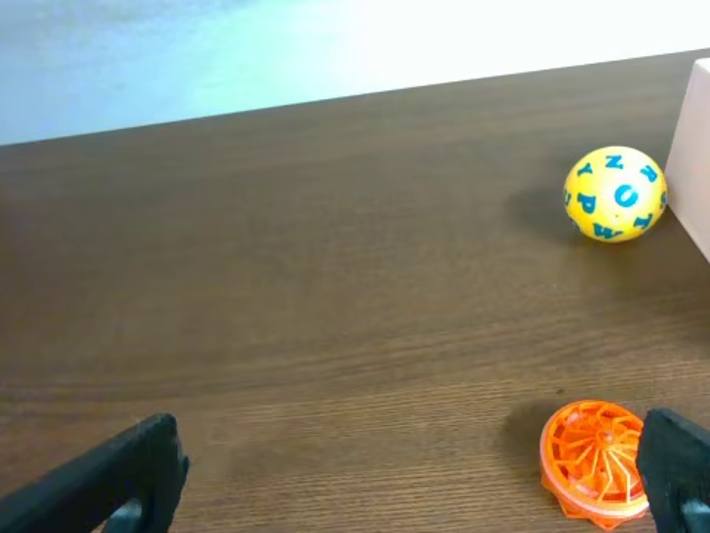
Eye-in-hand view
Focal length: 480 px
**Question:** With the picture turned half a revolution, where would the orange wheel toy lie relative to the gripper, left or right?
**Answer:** left

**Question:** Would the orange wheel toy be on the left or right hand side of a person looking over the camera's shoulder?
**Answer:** right

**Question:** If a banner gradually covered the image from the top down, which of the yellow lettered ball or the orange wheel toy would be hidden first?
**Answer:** the yellow lettered ball

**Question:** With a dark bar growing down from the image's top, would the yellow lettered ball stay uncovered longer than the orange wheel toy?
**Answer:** no

